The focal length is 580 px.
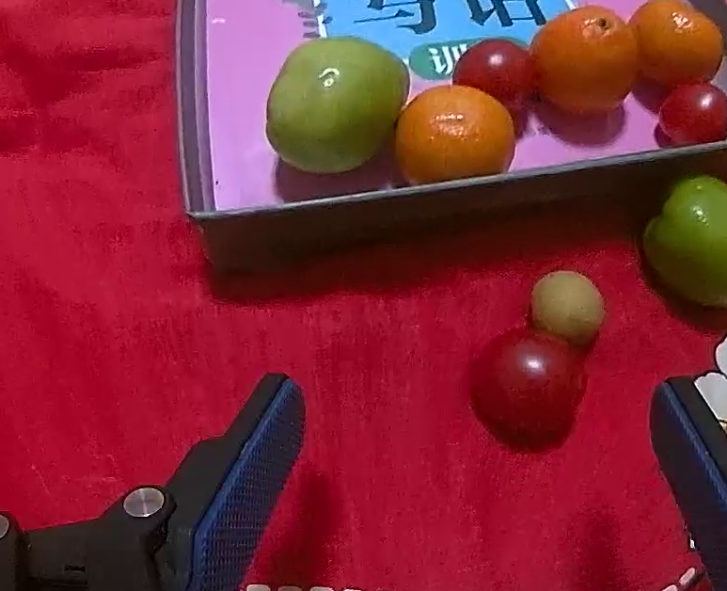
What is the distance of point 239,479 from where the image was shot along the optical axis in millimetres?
93

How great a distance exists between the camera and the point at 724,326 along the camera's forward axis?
0.601 ft

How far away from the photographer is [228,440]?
101 mm

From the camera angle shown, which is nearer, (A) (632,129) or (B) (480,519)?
(B) (480,519)

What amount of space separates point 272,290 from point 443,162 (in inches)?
2.58

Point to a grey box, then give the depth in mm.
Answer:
(495,202), 174 mm

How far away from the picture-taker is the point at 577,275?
17.5 cm

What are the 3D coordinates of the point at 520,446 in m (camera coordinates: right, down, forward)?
(0.046, 0.047, 0.168)

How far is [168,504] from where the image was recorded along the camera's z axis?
0.084m

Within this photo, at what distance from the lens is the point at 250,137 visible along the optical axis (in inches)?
7.78

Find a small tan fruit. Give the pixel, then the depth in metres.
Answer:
[568,307], 0.169 metres

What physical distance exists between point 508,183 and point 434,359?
0.058m

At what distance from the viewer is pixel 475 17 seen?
0.725ft

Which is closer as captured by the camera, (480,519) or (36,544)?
(36,544)

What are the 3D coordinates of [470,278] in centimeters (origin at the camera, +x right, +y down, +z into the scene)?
(3.4, -0.5, 18.4)

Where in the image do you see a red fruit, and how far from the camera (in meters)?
(528, 388), 0.159 meters

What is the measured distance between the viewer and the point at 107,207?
19.1 centimetres

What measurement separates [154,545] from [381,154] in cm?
14.7

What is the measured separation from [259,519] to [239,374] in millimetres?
75

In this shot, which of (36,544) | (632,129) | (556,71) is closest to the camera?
(36,544)

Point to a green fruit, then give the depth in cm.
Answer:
(334, 103), 16.1 cm
